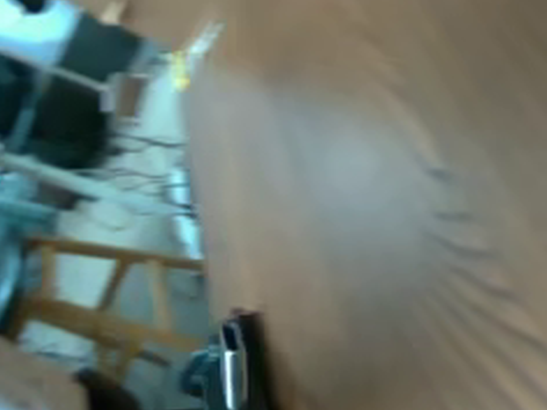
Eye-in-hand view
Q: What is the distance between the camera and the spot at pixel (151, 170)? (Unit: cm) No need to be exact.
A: Approximately 331 cm.
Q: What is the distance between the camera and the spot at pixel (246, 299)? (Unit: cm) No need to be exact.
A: Approximately 61 cm.
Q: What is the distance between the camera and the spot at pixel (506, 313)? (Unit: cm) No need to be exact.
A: Approximately 38 cm.
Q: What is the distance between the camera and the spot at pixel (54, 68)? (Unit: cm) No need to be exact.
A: Approximately 383 cm.
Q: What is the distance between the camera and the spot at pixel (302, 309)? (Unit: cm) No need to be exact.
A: Approximately 54 cm.
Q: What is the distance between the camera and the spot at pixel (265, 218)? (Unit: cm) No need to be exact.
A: Approximately 63 cm.
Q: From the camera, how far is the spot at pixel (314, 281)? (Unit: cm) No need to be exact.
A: Approximately 54 cm.
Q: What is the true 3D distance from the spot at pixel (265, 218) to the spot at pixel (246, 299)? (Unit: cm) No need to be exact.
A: Approximately 7 cm.
